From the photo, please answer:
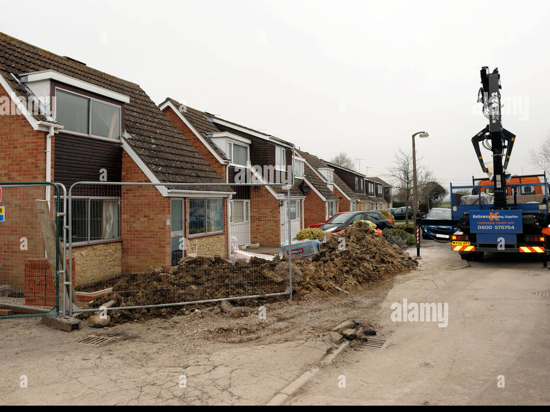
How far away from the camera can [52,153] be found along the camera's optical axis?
32.8ft

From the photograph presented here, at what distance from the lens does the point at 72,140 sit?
10.7 m

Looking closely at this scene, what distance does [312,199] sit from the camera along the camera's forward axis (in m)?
31.7

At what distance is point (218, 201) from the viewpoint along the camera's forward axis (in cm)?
1528

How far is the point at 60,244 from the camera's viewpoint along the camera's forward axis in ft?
25.7

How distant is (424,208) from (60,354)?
57.3 meters

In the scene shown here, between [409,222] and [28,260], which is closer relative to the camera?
[28,260]

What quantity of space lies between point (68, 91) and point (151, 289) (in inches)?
240

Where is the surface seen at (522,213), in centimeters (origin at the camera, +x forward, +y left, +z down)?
(1371, -796, 23)

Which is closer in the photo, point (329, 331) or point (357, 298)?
point (329, 331)

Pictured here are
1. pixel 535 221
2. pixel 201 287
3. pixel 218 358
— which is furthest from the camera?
pixel 535 221

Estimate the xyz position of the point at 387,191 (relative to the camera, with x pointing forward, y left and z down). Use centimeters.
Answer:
(7502, -2005, -250)

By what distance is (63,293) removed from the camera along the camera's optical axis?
701 cm

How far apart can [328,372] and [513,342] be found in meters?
3.08

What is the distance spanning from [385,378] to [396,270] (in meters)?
8.36

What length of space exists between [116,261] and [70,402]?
7.53m

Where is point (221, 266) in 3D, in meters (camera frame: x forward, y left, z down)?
(9.04, 1.15, 1.30)

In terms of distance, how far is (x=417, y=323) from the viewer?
7573 mm

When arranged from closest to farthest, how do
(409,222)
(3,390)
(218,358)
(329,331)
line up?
(3,390) < (218,358) < (329,331) < (409,222)

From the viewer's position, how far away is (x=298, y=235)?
55.2 feet

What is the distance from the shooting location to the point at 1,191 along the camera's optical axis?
8.54m

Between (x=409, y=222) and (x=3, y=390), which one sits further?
(x=409, y=222)

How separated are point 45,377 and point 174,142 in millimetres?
11460
